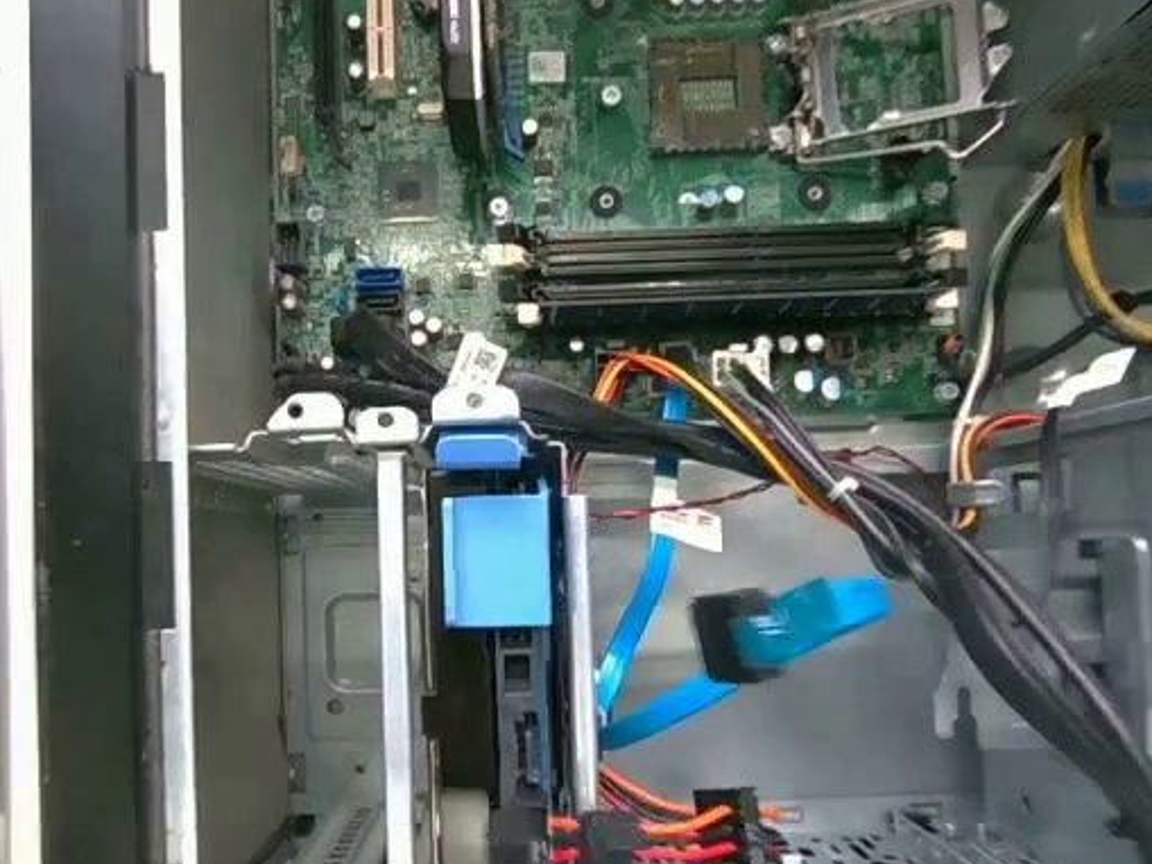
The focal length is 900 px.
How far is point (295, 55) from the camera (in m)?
0.327
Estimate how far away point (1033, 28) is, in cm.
28.1
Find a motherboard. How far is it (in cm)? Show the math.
Position in the image: (557, 157)
Endpoints: (277, 188), (953, 188)
Span in pixels = 953 − 277 = 676 px
True span ≈ 24.3 cm
Depth = focal length × true span ÷ span in pixels = 900 × 24.3 ÷ 676 = 32.4 cm
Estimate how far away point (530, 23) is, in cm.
32.7
